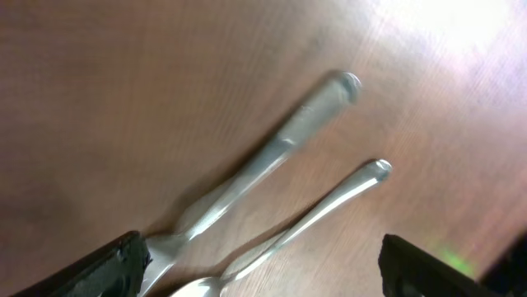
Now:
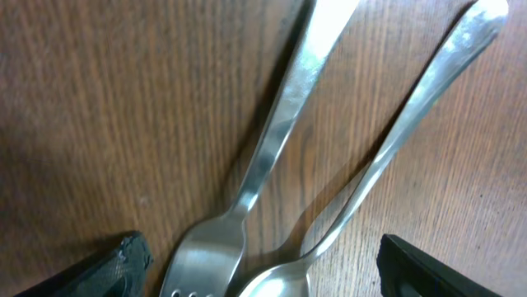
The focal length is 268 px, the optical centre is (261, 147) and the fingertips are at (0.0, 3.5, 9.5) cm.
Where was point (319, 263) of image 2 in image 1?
[232, 283]
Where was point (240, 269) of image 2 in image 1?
[178, 276]
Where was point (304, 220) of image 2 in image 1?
[233, 254]
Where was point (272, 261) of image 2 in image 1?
[204, 275]
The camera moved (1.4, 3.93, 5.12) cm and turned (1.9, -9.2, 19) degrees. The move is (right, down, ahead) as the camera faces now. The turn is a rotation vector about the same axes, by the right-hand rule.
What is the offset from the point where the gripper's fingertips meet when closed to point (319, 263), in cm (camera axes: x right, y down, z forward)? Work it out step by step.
In image 1: (232, 283)
Lens distortion: small
Without the rotation = (232, 283) rotated by (-1.9, 9.2, -19) degrees = (323, 290)
Parallax in y = 290 - 263 = 27 px
Pixels from centre = 290 - 147 = 143 px
Depth = (focal length · move down - pixels from centre · move ahead) / parallax = (268 · 3.93 - 143 · 5.12) / 27 = (1053.24 - 732.16) / 27 = 321.08 / 27 = 11.9 cm
Right of the camera = (x - centre x) · depth / focal length = (319 - 261) · 11.9 / 268 = 2.6 cm
Down from the camera = (y - centre y) · depth / focal length = (263 - 147) · 11.9 / 268 = 5.2 cm
From the fingertips = (right, down, depth) - fingertips = (2.6, 5.2, 11.9) - (0.0, 3.5, 9.5) = (2.6, 1.7, 2.4) cm
Between the fingers? no
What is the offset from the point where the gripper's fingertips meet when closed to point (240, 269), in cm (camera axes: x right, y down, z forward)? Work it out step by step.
In image 1: (178, 276)
Lens distortion: small
Without the rotation = (178, 276) rotated by (-1.9, 9.2, -19) degrees = (269, 297)
Parallax in x = 269 - 240 = 29 px
Pixels from centre = 269 - 261 = 8 px
Depth = (focal length · move right - pixels from centre · move ahead) / parallax = (268 · 1.4 - 8 · 5.12) / 29 = (375.2 - 40.96) / 29 = 334.24 / 29 = 11.5 cm
Right of the camera = (x - centre x) · depth / focal length = (240 - 261) · 11.5 / 268 = -0.9 cm
Down from the camera = (y - centre y) · depth / focal length = (269 - 147) · 11.5 / 268 = 5.2 cm
From the fingertips = (right, down, depth) - fingertips = (-0.9, 5.2, 11.5) - (0.0, 3.5, 9.5) = (-0.9, 1.7, 2.0) cm
Between the fingers? no
